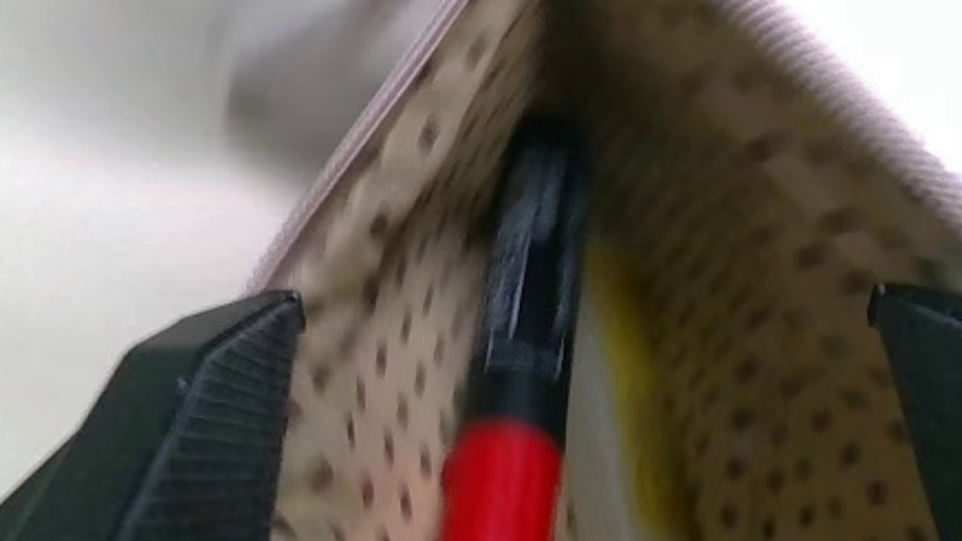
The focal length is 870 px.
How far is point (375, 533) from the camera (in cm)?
13.2
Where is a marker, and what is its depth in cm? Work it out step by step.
Position in the image: (507, 454)
Edges: (467, 390), (566, 401)
Size in the image = √((566 − 467)² + (401 − 390)²) = 100 px
Actual size ≈ 1.8 cm
Distance from the camera = focal length × actual size / size in the image = 870 × 1.8 / 100 = 15.7 cm
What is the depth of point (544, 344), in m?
0.162
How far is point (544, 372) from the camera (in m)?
0.159
